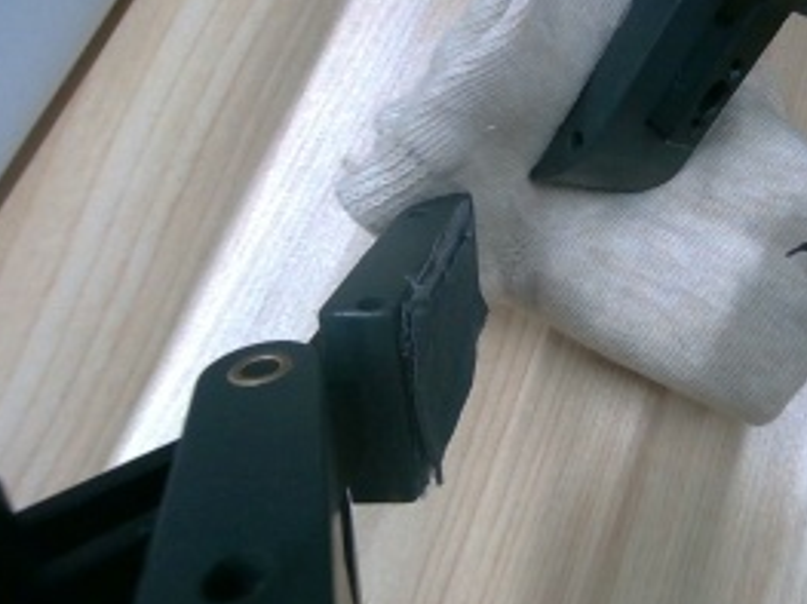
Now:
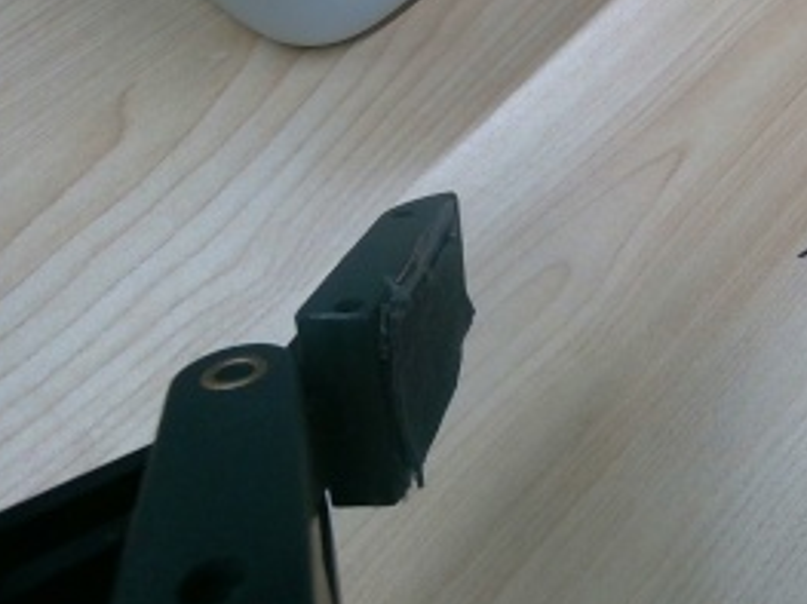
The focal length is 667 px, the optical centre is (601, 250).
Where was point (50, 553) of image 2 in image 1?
on the gripper
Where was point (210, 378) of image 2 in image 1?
on the gripper
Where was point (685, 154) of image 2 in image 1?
out of view
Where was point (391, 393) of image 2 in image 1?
on the gripper
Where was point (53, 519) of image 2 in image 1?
on the gripper
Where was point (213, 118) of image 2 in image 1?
out of view
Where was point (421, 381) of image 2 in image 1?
on the gripper
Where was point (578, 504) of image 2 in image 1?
out of view
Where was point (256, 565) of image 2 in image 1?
on the gripper
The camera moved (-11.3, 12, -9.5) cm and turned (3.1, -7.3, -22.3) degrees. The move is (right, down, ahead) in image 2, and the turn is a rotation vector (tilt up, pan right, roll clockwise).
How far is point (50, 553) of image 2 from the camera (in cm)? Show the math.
In image 1: it moves with the camera, so can't triangulate
Depth ≈ 6.0 cm
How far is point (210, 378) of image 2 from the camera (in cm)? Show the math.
In image 1: it moves with the camera, so can't triangulate
Depth ≈ 6.8 cm
